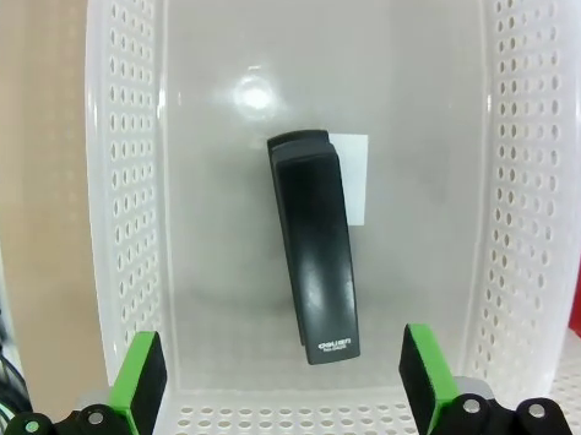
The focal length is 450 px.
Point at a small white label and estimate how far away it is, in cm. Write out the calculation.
Location: (351, 145)
Edge pixels: (348, 134), (348, 224)
Size in the image = 224 − 134 = 90 px
True size ≈ 5.0 cm
Depth = focal length × true size / size in the image = 450 × 5.0 / 90 = 25.0 cm
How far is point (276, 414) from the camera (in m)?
0.25
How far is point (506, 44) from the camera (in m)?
0.21
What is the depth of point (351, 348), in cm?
22.0
